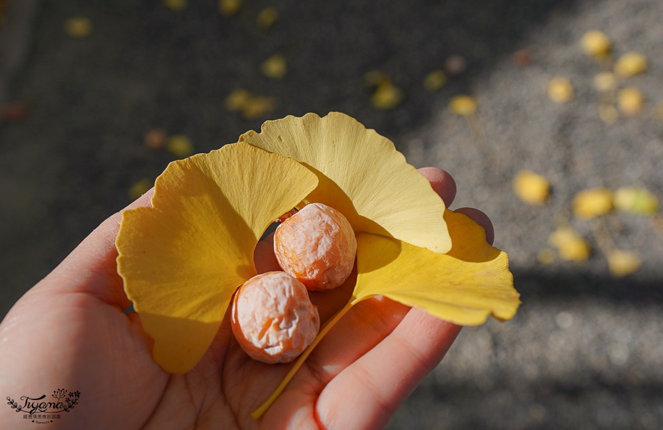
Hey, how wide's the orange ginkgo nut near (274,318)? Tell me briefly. It measures about 25 millimetres.
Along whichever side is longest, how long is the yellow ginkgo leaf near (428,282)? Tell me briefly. Around 84 millimetres long.
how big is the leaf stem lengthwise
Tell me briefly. I make the leaf stem about 43 millimetres.
